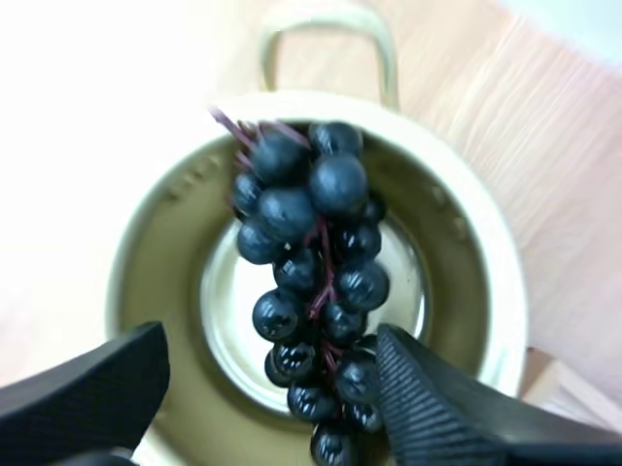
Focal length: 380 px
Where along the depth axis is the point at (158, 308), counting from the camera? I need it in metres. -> 0.180 metres
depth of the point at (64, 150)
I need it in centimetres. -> 24.2 centimetres
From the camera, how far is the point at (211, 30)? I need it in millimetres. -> 239 millimetres
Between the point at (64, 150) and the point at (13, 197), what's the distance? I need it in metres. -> 0.046 metres
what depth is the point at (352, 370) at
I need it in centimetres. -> 14.8 centimetres
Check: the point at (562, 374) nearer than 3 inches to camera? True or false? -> false
